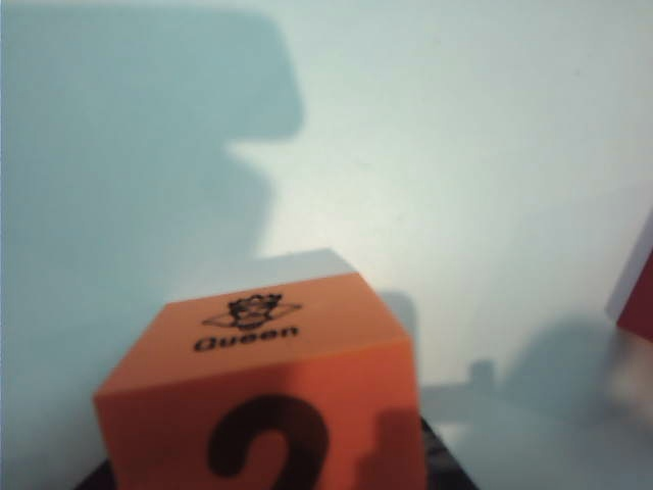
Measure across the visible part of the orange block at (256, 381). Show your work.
True size ≈ 4.8 cm
Edges: (104, 381), (415, 381)
Apparent size = 415 - 104 = 311 px
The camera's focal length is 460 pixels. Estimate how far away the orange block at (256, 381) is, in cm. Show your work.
Depth = focal length · true size / apparent size = 460 · 4.8 / 311 = 7.1 cm
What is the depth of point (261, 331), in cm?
8.6
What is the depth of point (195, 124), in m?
0.11
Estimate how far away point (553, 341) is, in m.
0.14
